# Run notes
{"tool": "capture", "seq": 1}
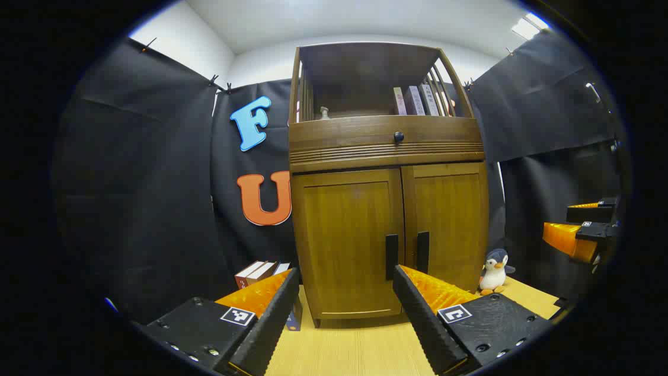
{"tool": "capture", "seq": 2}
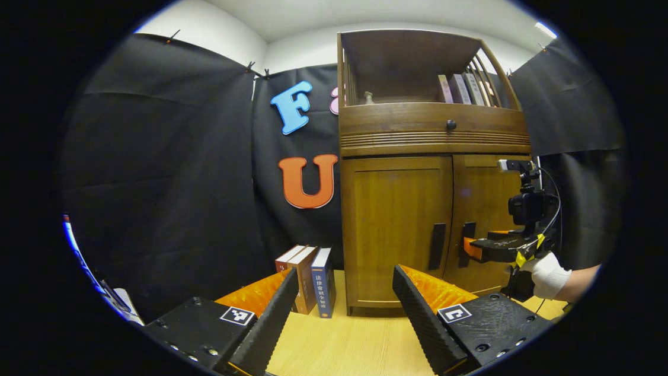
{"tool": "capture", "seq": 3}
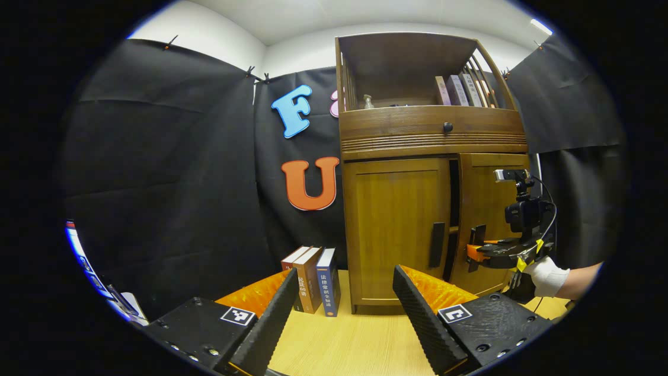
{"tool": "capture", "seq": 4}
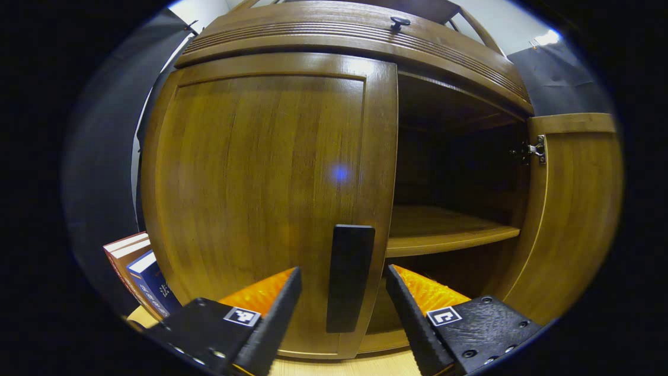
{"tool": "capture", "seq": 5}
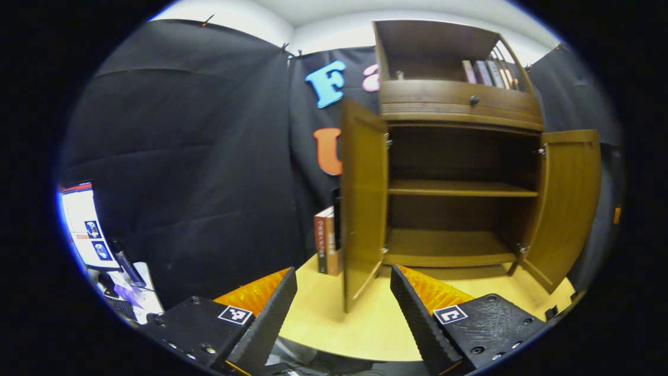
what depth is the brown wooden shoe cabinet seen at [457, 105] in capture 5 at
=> roughly 0.388 m
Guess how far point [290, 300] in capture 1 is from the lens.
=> roughly 0.117 m
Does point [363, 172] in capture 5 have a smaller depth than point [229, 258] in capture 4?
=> no
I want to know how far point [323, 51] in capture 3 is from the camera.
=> roughly 0.979 m
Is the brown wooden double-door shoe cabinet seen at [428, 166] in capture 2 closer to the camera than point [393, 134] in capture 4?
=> no
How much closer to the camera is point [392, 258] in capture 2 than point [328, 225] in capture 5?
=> 0.157 m
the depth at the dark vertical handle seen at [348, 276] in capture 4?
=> roughly 0.139 m
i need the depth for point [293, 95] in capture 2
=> roughly 0.939 m
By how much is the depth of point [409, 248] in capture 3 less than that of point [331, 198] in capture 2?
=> 0.495 m
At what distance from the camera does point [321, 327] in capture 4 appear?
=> roughly 0.165 m
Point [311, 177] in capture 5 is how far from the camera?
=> roughly 1.063 m
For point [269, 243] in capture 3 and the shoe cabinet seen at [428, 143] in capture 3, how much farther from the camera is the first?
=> roughly 0.622 m
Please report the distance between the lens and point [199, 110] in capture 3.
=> roughly 0.643 m
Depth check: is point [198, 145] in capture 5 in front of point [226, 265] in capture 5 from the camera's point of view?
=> yes
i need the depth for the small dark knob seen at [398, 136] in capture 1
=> roughly 0.410 m
